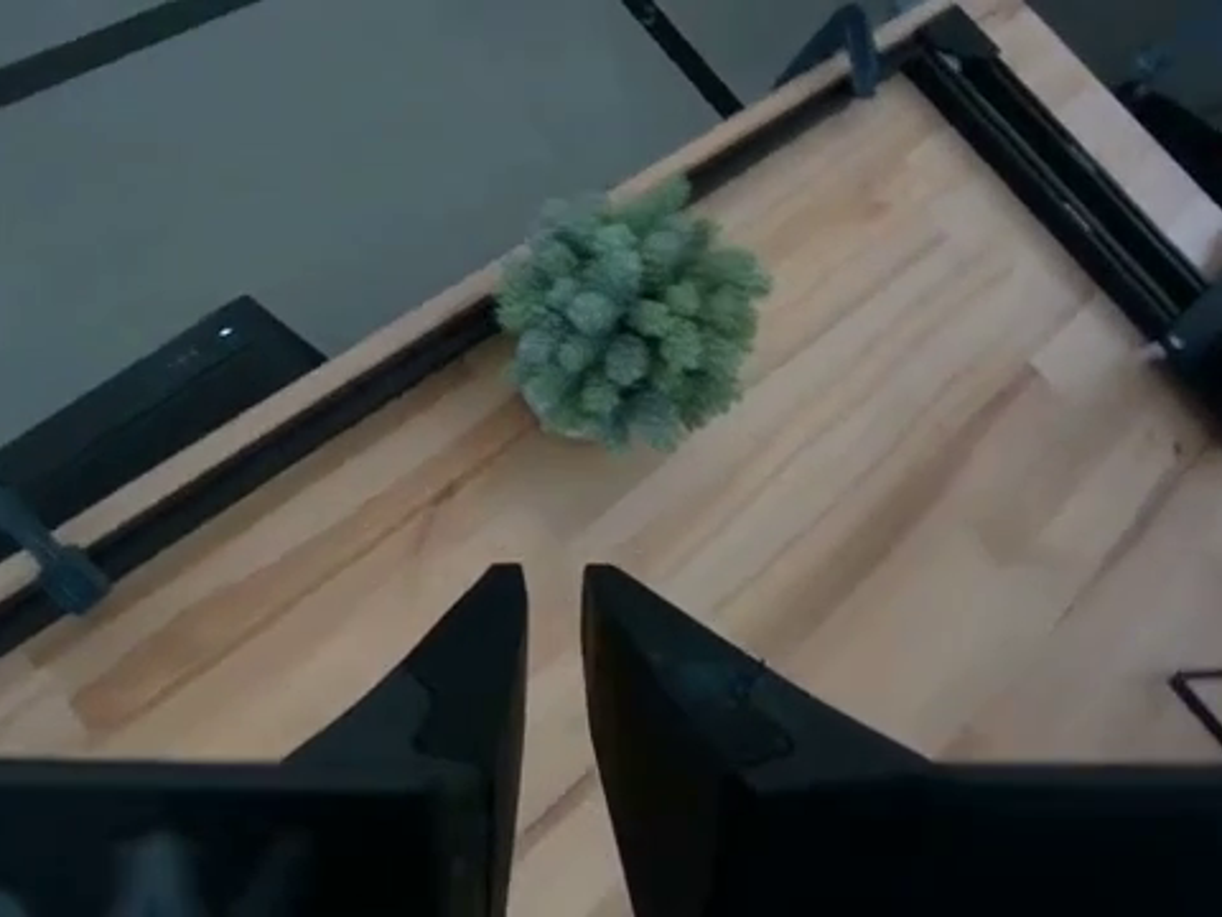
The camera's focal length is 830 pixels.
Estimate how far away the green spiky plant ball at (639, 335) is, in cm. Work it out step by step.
Real span ≈ 12.8 cm
Endpoints: (616, 204), (659, 448)
Span in the image = √((659 - 616)² + (448 - 204)²) = 248 px
Depth = focal length × real span / span in the image = 830 × 12.8 / 248 = 42.8 cm
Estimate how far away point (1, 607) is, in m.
0.41
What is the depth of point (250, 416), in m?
0.47
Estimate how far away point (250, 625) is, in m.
0.45
